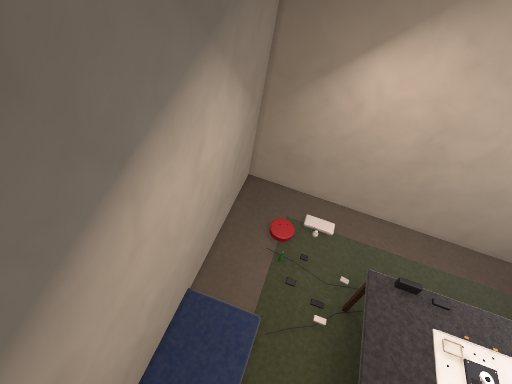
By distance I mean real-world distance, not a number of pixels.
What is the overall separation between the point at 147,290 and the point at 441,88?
2.776m

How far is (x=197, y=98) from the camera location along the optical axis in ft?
5.067

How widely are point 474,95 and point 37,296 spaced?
10.413ft

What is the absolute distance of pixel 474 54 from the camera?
2332 mm

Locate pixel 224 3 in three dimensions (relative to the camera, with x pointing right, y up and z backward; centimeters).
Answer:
(-15.4, 92.4, -147.6)

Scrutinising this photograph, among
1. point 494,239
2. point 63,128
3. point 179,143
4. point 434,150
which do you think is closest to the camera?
point 63,128

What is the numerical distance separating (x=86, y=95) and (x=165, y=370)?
2244 mm

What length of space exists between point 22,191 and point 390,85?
2797 millimetres

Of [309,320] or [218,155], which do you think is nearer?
[218,155]

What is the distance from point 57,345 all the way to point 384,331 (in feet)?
6.479

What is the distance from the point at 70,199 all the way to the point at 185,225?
1.199 m

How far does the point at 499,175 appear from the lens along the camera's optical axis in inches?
115.52

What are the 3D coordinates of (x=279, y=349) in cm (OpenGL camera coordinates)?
(20.4, -136.6, -261.3)

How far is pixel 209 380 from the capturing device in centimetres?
232.5

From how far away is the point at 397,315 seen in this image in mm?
2218

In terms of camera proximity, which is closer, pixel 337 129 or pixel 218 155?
pixel 218 155

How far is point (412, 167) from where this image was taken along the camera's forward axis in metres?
3.172

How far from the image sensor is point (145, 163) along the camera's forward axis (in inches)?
49.20

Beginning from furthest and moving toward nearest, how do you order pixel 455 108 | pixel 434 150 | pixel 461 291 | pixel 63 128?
pixel 461 291 → pixel 434 150 → pixel 455 108 → pixel 63 128

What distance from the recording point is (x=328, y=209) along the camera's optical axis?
3.787m

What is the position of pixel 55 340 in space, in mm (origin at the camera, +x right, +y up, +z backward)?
(-701, -519, -1053)

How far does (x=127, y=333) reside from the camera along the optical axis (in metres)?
1.694

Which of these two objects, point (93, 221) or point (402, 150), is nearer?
point (93, 221)
